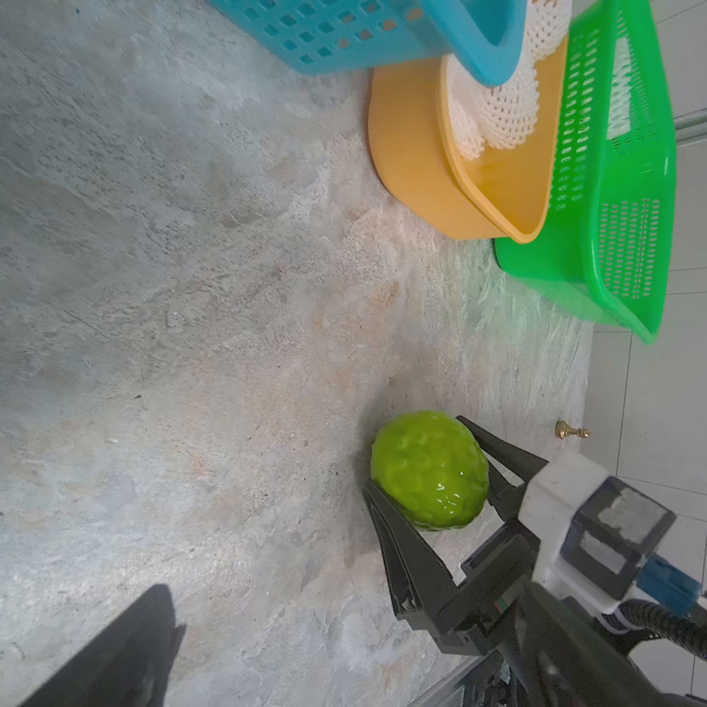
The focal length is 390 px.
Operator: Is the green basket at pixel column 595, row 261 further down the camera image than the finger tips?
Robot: No.
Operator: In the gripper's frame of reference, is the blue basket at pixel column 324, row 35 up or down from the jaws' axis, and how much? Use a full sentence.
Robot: The gripper's vertical error to the blue basket at pixel column 324, row 35, expressed in its own frame, is 132 millimetres up.
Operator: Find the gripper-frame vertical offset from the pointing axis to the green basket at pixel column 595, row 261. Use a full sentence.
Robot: According to the wrist camera, the green basket at pixel column 595, row 261 sits relative to the claw's center line at 22 millimetres up.
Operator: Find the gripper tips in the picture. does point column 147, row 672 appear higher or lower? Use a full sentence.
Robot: In the picture, point column 147, row 672 appears lower than the gripper tips.
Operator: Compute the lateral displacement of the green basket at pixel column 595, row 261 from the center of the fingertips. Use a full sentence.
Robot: The off-center distance of the green basket at pixel column 595, row 261 from the gripper centerline is 189 millimetres to the right.
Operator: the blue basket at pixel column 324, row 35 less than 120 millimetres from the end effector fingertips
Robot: No.
